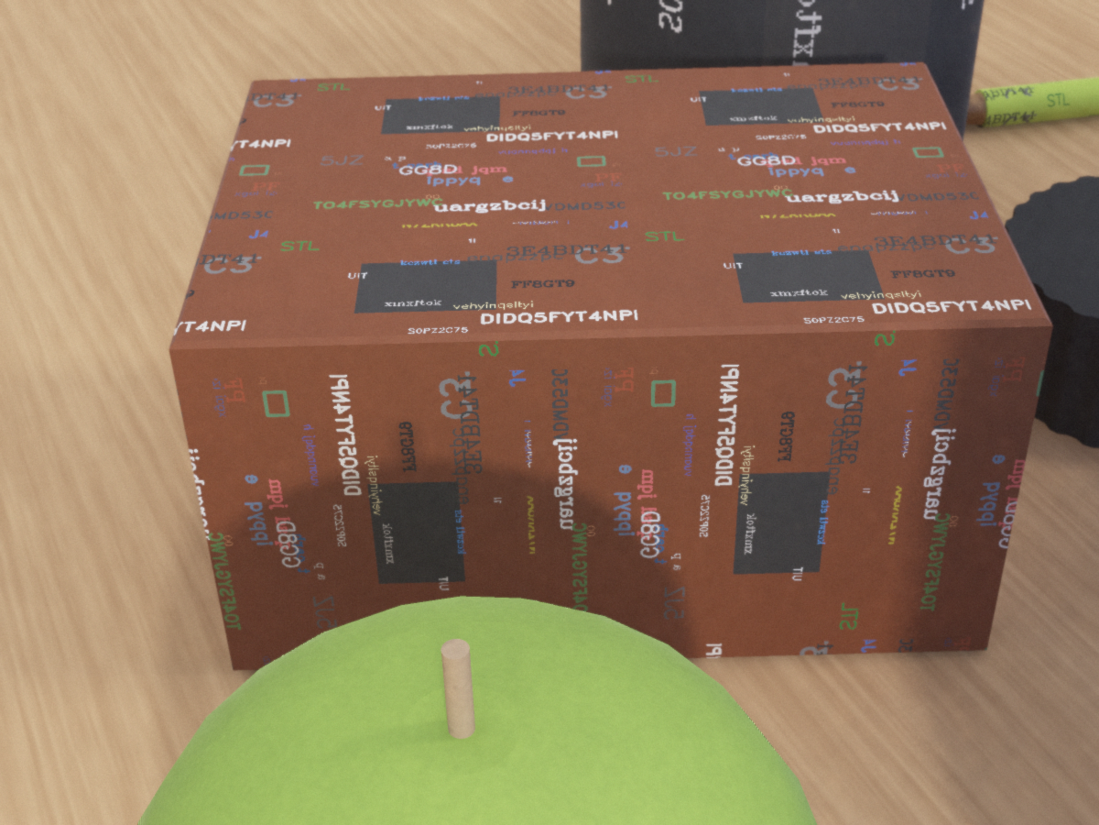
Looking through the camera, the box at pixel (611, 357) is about 21.2cm away.
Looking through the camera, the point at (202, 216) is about 36.1cm away.
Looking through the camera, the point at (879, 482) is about 22.6cm away.
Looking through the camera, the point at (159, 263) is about 34.5cm away.
